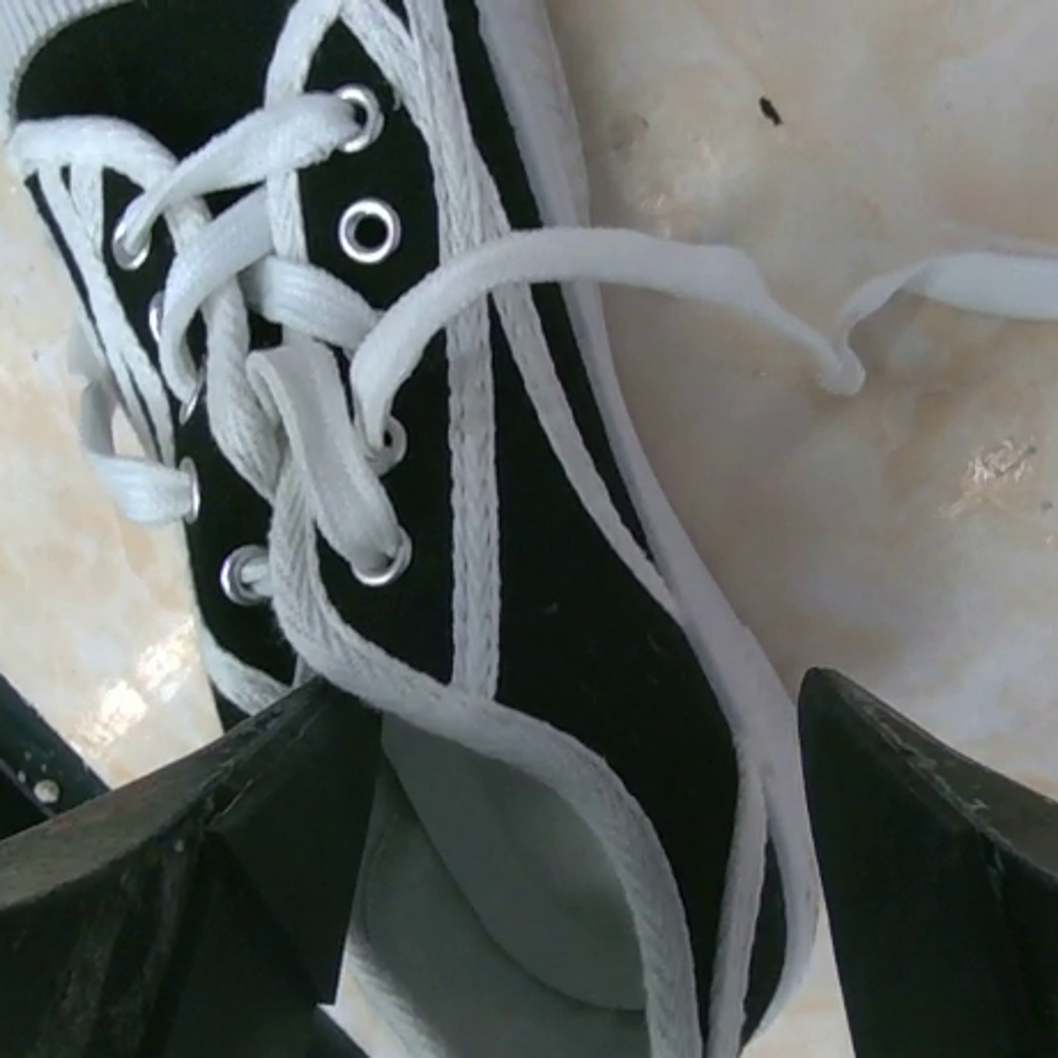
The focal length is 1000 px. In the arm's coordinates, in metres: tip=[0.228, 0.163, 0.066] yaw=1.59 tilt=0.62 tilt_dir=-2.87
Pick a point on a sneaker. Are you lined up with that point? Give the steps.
Sneaker: pixel (297, 166)
Spot straight below the gripper: (579, 695)
Gap right in the picture ≈ -0.039 m
Gap up in the picture ≈ 0.075 m
Picture right, in the arm's axes = (cos(yaw), sin(yaw)) = (cos(1.59), sin(1.59)) = (-0.019, 1.000)
Picture up, in the arm's axes = (-sin(yaw), cos(yaw)) = (-1.000, -0.019)
Move = gap right * picture right + gap up * picture up = -0.039 * (-0.019, 1.000) + 0.075 * (-1.000, -0.019) = (-0.074, -0.040) m
Goal = tip + move = (0.228, 0.163) + (-0.074, -0.040) = (0.154, 0.123) m
Length of the move = sqrt((-0.074)^2 + (-0.040)^2) = 0.084 m
Lined up (within 0.02 m)? 0.084 >= 0.02, so no
